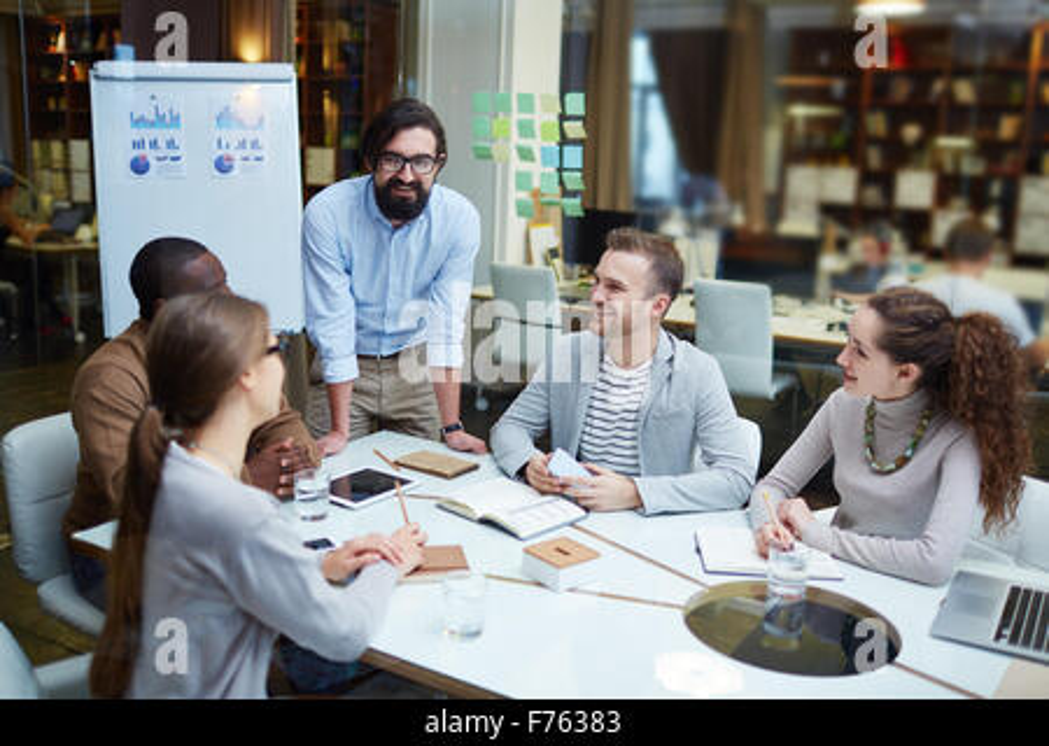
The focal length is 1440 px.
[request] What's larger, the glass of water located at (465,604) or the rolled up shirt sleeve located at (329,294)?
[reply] rolled up shirt sleeve
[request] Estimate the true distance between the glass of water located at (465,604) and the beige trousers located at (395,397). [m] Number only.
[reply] 1.36
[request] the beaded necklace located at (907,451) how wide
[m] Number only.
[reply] 0.14
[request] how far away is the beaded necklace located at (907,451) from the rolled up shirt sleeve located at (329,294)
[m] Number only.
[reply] 1.46
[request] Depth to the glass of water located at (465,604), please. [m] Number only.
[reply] 2.26
